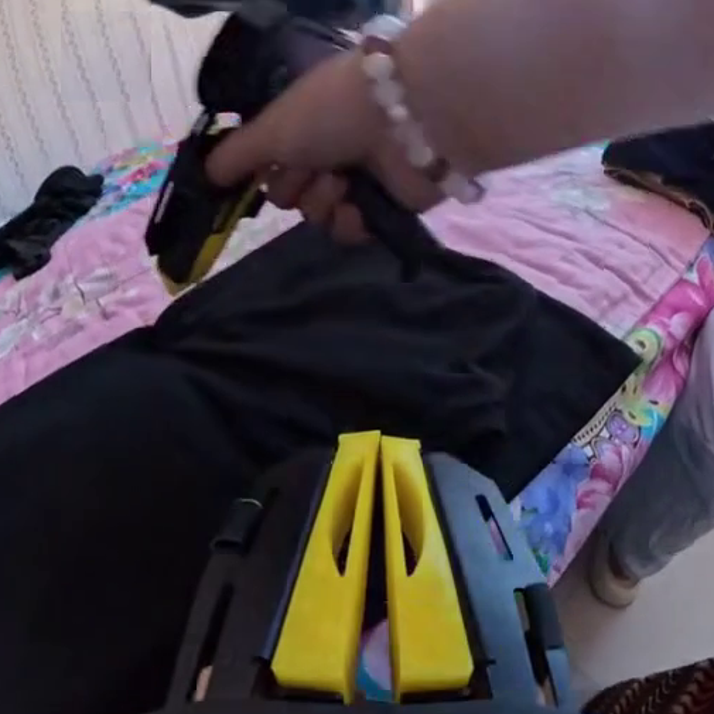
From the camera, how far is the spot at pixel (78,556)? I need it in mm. 167
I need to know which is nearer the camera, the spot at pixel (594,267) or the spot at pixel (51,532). spot at pixel (51,532)
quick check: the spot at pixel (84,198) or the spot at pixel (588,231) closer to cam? spot at pixel (588,231)
